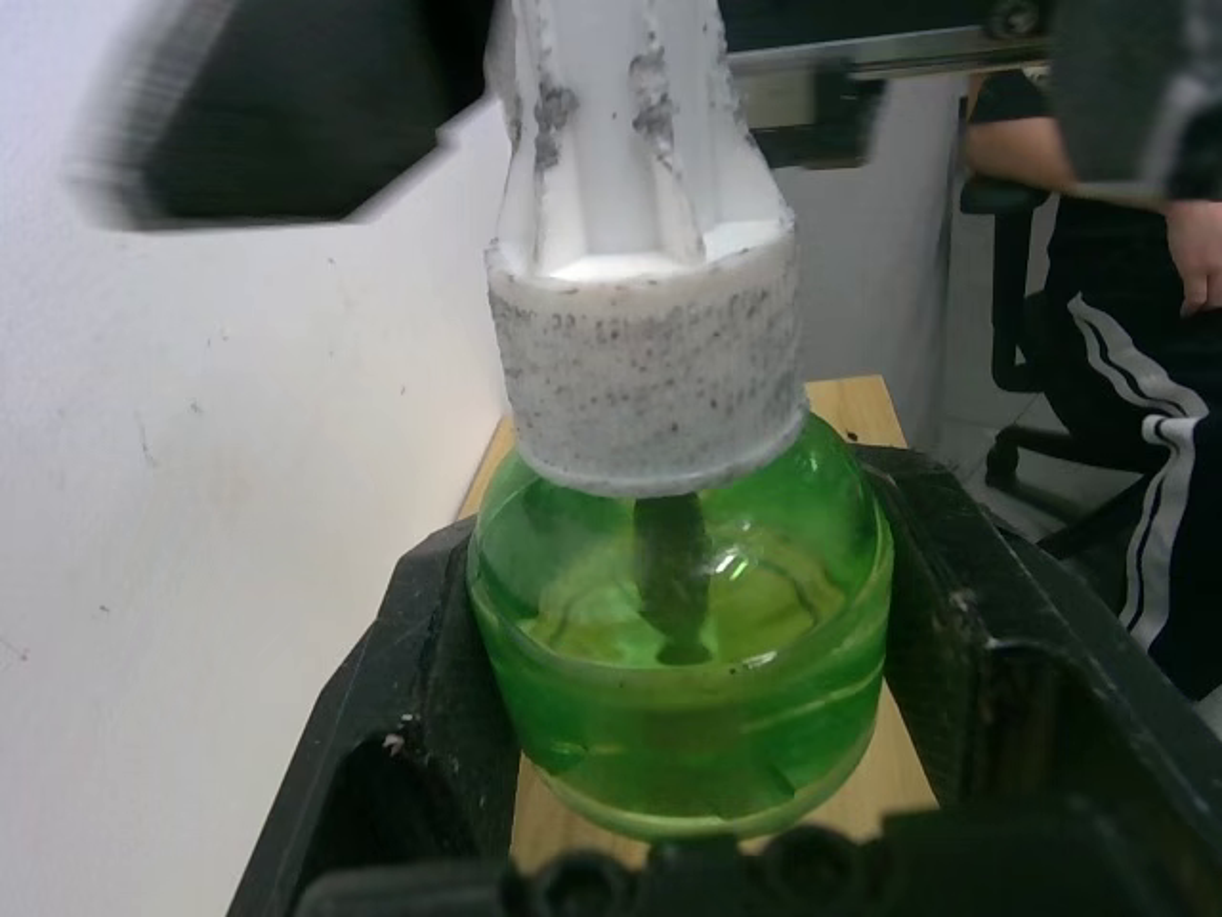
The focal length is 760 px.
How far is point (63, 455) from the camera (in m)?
0.29
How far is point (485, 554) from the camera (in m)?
0.07
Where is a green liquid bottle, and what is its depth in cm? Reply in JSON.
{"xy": [697, 583], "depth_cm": 6.5}
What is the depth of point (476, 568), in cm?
7.4
